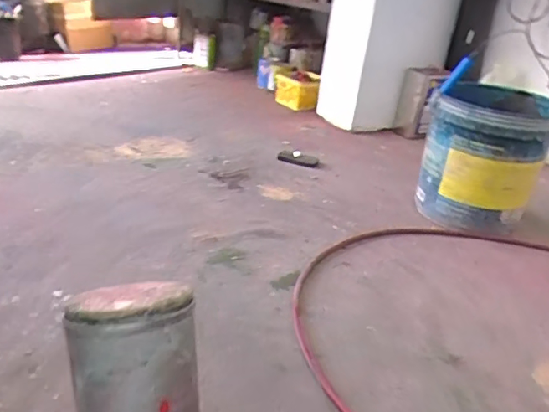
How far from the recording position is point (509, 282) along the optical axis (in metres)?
1.114

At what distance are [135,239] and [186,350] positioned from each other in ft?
2.707

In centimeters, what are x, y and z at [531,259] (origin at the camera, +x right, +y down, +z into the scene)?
(59.7, 12.4, 121.5)

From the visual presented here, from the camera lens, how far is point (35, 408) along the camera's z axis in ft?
2.220

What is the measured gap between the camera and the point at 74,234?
1058 millimetres

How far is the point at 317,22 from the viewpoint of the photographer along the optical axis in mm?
2663

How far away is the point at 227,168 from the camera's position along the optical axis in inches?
60.25

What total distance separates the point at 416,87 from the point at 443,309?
1.218 m

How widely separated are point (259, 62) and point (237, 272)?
6.332ft

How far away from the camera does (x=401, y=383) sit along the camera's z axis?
0.813 meters

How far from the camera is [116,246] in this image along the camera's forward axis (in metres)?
1.044

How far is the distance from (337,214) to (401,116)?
0.911 meters

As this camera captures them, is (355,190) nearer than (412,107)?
Yes

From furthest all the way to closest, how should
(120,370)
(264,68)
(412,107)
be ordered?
1. (264,68)
2. (412,107)
3. (120,370)

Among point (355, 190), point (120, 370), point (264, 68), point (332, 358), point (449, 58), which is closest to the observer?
point (120, 370)

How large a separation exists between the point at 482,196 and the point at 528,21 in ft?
3.552

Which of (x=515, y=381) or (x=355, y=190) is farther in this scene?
(x=355, y=190)

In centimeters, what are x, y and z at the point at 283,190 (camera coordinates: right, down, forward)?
(2.4, -4.4, 142.8)

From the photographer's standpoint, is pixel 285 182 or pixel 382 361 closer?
pixel 382 361

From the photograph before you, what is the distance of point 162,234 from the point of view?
3.702ft

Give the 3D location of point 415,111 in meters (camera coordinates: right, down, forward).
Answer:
(0.550, -0.369, 2.010)

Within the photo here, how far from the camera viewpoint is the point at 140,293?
295 millimetres
